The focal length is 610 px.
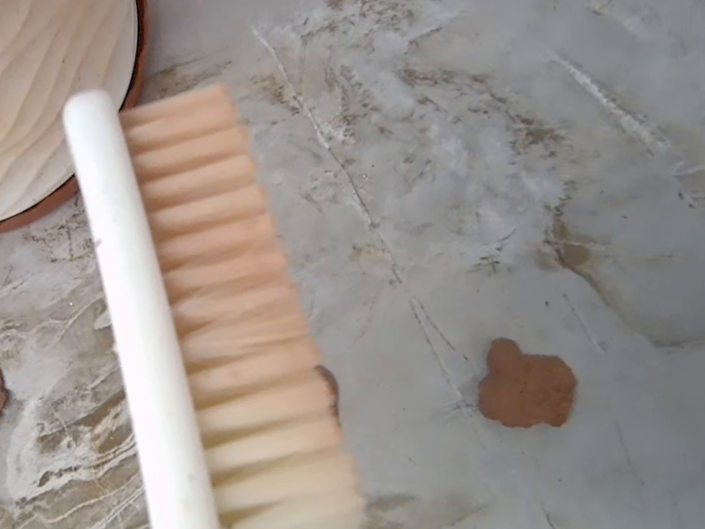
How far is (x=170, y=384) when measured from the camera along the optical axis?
82mm

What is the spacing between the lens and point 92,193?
9.5 cm

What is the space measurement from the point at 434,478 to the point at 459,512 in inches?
0.67

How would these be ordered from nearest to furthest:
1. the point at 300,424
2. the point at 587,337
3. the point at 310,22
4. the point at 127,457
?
the point at 300,424, the point at 127,457, the point at 587,337, the point at 310,22

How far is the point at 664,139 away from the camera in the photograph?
34.8 cm

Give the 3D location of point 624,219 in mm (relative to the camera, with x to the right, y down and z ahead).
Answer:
(120, -15, 334)

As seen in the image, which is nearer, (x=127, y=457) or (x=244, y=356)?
(x=244, y=356)

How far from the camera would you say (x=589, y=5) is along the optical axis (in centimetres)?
37.3

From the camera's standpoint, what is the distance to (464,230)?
332 millimetres

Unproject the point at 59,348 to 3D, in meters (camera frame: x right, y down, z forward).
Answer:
(-0.160, 0.041, 0.307)

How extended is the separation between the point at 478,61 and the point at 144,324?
0.309m

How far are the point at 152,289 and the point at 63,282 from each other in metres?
0.267

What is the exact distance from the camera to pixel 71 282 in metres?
0.320

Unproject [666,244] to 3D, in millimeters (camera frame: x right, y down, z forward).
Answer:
(136, -4, 330)

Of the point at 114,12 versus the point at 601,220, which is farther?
the point at 601,220

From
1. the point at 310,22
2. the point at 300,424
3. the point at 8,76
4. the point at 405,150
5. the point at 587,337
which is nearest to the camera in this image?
the point at 300,424

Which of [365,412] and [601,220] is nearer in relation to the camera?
[365,412]

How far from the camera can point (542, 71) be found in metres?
0.361

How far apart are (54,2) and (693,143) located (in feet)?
0.967

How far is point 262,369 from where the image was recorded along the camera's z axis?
9.7 cm

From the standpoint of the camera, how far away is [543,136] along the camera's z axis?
13.73 inches

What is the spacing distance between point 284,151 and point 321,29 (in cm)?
7.1

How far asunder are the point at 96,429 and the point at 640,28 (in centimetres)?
33.1
